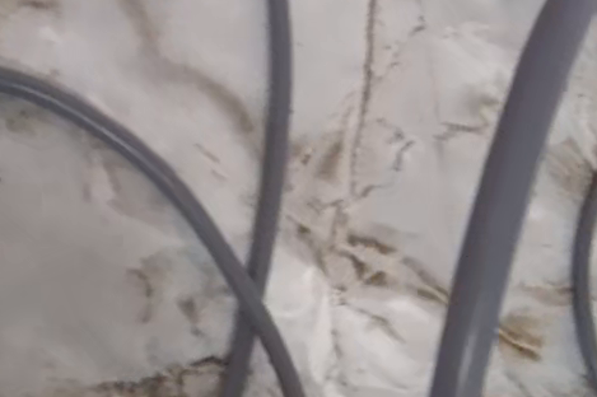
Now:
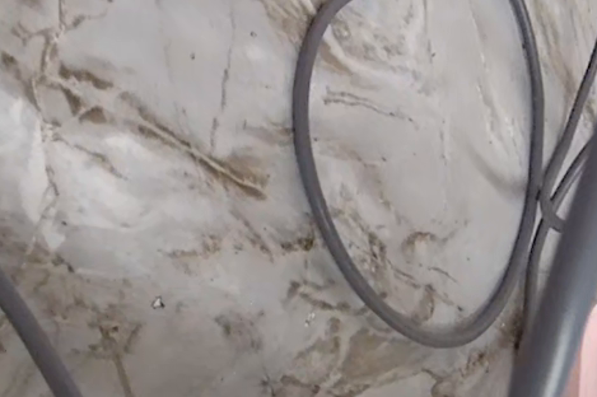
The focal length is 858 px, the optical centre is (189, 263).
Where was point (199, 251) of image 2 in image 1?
out of view
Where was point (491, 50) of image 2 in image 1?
out of view
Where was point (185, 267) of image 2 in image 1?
out of view
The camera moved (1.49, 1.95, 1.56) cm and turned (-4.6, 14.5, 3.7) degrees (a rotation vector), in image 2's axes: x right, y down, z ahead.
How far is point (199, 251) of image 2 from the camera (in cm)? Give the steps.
Same point in image 1: out of view, so can't triangulate
Estimated depth ≈ 23.8 cm
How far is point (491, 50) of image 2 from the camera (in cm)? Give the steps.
Same point in image 1: out of view, so can't triangulate
Estimated depth ≈ 37.4 cm
